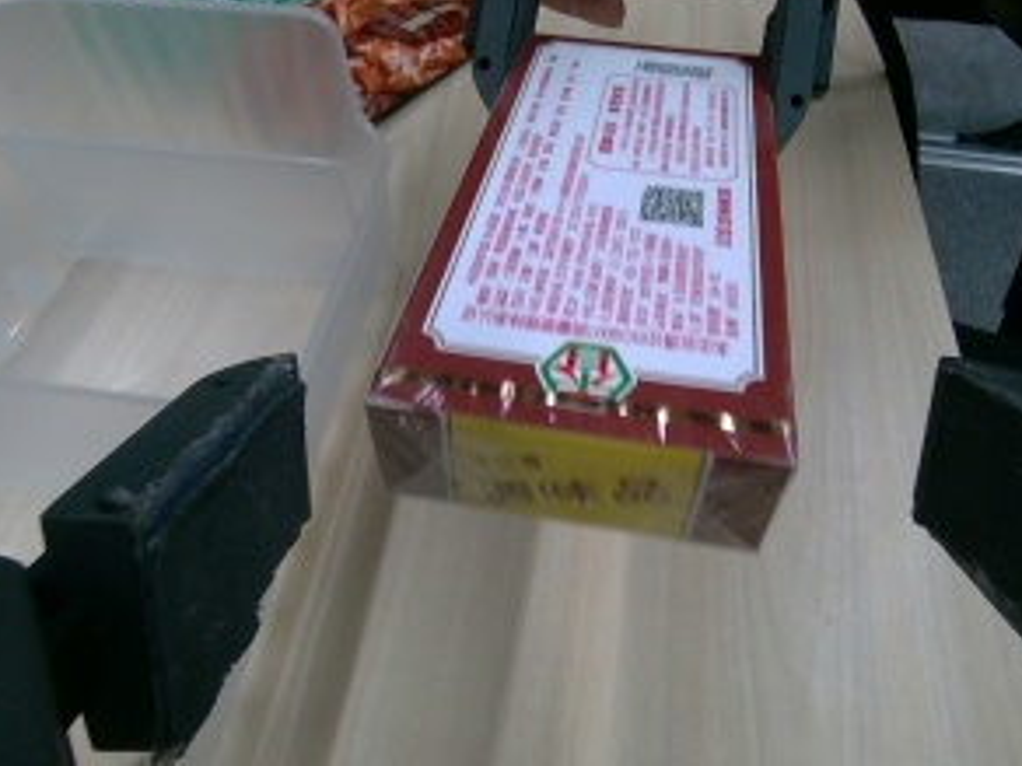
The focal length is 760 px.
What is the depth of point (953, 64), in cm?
160.1
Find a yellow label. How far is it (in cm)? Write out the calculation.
Position in the image: (533, 470)
Opposite edges: (454, 458), (696, 495)
Span in pixels = sqrt((696 - 454)^2 + (495 - 458)^2) = 245 px
Actual span: about 3.7 cm
Distance = focal length * actual span / span in pixels = 760 * 3.7 / 245 = 11.5 cm
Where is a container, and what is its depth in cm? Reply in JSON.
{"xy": [96, 180], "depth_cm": 27.0}
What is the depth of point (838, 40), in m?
0.42
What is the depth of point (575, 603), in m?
0.23
